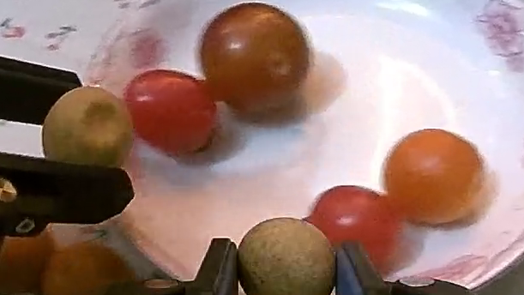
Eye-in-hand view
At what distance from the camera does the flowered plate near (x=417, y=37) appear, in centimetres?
About 26.9 centimetres.
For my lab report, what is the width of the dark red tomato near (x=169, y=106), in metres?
About 0.035 metres.
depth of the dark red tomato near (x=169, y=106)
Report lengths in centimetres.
About 21.8 centimetres.
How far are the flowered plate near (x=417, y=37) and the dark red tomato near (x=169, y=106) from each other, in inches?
About 4.4 inches.
